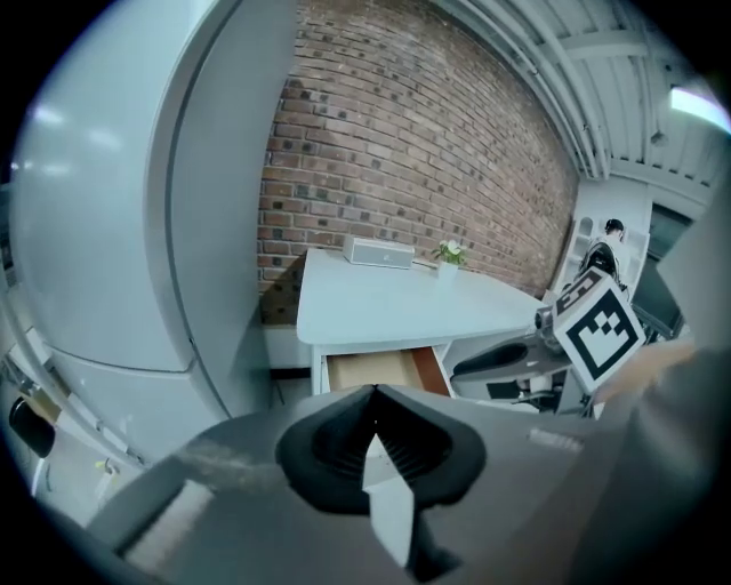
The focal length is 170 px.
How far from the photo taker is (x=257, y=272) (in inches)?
25.93

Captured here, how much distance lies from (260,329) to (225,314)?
0.426m

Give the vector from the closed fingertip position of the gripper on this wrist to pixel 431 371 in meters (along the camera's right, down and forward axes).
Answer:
(0.152, 0.142, 0.322)

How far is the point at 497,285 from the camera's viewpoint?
855 millimetres

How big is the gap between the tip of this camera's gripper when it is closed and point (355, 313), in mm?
172

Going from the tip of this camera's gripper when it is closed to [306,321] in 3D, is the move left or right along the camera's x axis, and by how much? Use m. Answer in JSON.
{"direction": "left", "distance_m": 0.097}

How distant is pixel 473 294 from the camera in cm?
55.2

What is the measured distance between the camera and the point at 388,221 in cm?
75.5

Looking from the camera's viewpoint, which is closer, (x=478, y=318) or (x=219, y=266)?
(x=219, y=266)

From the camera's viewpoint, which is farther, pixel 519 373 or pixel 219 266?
pixel 219 266

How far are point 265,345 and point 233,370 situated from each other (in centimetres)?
47.7

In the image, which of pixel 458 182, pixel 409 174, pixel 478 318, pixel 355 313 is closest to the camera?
pixel 355 313

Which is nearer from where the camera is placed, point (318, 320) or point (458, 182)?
point (318, 320)

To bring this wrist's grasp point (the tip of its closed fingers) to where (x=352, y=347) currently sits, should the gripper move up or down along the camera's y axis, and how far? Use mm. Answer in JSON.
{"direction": "down", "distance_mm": 33}

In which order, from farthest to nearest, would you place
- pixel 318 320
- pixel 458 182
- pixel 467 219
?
pixel 467 219 > pixel 458 182 > pixel 318 320

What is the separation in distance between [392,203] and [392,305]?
1.957ft

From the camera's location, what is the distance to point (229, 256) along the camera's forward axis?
323 millimetres

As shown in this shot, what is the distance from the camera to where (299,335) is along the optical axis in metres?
0.202

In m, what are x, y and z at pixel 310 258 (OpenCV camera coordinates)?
(-0.199, -0.132, 0.529)

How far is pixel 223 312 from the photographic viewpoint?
0.997 ft

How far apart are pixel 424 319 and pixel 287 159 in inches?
28.86

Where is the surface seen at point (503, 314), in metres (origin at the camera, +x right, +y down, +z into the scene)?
(0.385, 0.044, 0.434)

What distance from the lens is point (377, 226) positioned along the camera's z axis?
0.750 metres

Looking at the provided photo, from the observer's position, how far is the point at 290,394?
0.831m

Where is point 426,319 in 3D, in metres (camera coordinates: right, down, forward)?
(0.101, 0.037, 0.310)

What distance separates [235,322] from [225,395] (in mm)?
189

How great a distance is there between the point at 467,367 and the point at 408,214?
0.763 m
